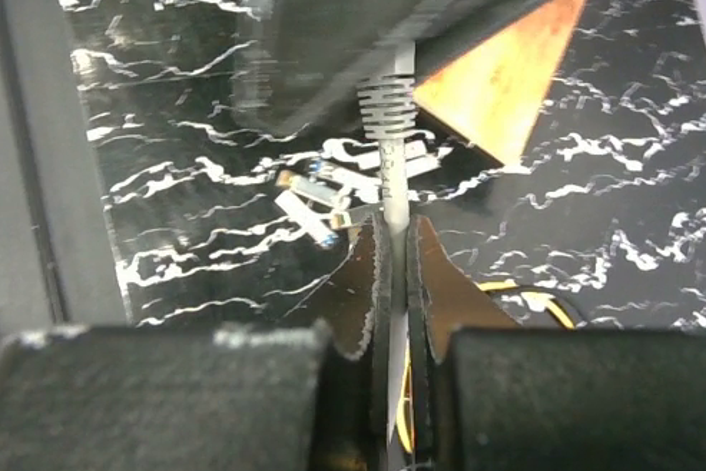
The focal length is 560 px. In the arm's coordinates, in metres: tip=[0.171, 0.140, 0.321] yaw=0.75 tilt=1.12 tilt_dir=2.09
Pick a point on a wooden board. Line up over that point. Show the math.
Wooden board: pixel (489, 95)
Spot straight below the gripper: (228, 252)
Error right in the picture ≈ 0.232 m
Error up in the picture ≈ 0.150 m
Picture right, in the arm's axes = (cos(yaw), sin(yaw)) = (cos(0.75), sin(0.75)) = (0.732, 0.682)
Picture up, in the arm's axes = (-sin(yaw), cos(yaw)) = (-0.682, 0.732)
Move = error right · picture right + error up · picture up = 0.232 · (0.732, 0.682) + 0.150 · (-0.682, 0.732) = (0.068, 0.268) m
Target = tip + move = (0.171, 0.140) + (0.068, 0.268) = (0.239, 0.408) m
Distance to move = √(0.068² + 0.268²) = 0.276 m
Lined up before moving (within 0.02 m)? 0.276 ≥ 0.02, so no
